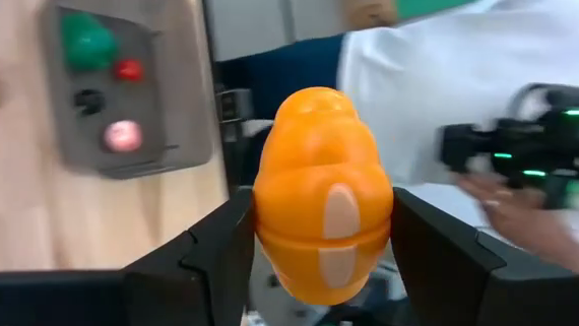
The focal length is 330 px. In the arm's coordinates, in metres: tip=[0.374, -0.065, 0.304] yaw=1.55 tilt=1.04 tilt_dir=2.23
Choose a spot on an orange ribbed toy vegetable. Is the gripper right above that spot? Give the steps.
Orange ribbed toy vegetable: at (323, 190)
Spot straight below the gripper: (28, 218)
Error right in the picture ~ -0.020 m (measured parallel to the ground, though from here the point appears right of the landing spot)
Error up in the picture ~ 0.003 m
Picture right, in the arm's axes = (cos(yaw), sin(yaw)) = (cos(1.55), sin(1.55)) = (0.021, 1.000)
Picture up, in the arm's axes = (-sin(yaw), cos(yaw)) = (-1.000, 0.021)
Move = error right * picture right + error up * picture up = -0.020 * (0.021, 1.000) + 0.003 * (-1.000, 0.021) = (-0.003, -0.020) m
New position = tip + move = (0.374, -0.065) + (-0.003, -0.020) = (0.371, -0.085) m
Distance to move = sqrt((-0.003)**2 + (-0.020)**2) = 0.02022 m
Lined up (within 0.02 m)? 0.02022 >= 0.02, so no
